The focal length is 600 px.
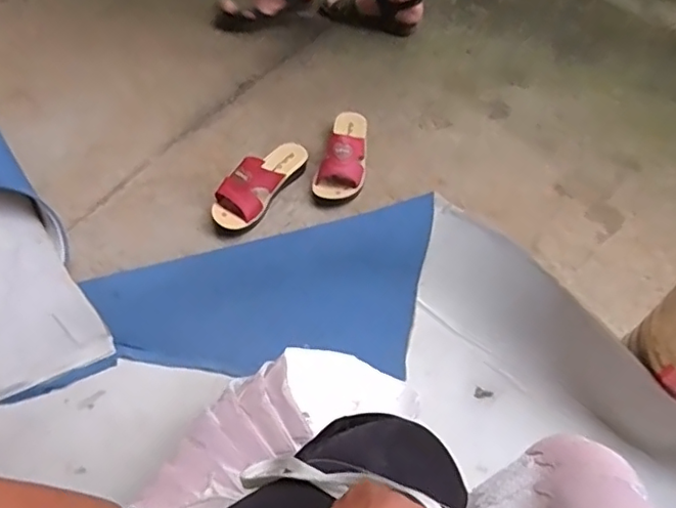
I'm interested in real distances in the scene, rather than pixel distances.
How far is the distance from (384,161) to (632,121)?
22.42 inches

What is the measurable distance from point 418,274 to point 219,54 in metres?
0.734

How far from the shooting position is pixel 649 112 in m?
1.308

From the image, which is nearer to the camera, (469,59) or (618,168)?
(618,168)

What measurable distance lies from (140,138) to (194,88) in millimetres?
200

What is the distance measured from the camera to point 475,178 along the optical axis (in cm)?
114.5

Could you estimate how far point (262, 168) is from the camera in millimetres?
1042

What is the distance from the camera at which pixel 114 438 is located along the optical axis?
32.28 inches

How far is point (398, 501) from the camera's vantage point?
28.4 cm

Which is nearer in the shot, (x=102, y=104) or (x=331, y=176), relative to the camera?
(x=331, y=176)

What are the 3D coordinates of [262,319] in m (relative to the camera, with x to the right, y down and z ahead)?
(-0.117, 0.100, 0.916)

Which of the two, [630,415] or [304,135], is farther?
[304,135]

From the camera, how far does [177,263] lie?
3.063 feet

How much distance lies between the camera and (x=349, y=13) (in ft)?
4.713

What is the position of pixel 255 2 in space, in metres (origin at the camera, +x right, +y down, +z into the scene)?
(-0.190, -0.575, 1.358)

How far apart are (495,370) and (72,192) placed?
784 mm

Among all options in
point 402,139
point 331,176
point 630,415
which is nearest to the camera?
point 630,415

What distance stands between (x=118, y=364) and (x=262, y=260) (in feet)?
0.863

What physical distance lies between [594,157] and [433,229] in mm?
488

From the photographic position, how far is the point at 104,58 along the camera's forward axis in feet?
4.291

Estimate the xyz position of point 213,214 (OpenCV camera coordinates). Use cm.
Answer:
(-21.5, -6.8, 101.8)

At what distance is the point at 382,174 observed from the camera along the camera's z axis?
3.712 ft

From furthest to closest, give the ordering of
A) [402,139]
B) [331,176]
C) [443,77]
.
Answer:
[443,77] > [402,139] > [331,176]
